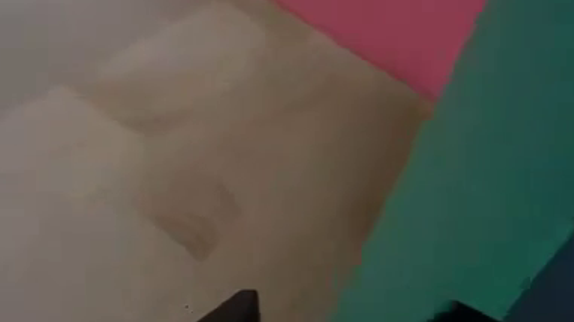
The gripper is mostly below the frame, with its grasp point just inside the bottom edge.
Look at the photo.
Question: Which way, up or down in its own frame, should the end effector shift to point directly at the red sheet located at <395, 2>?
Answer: up

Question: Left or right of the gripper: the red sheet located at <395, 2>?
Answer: right

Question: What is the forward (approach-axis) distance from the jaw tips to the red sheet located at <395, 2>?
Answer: 9.8 inches

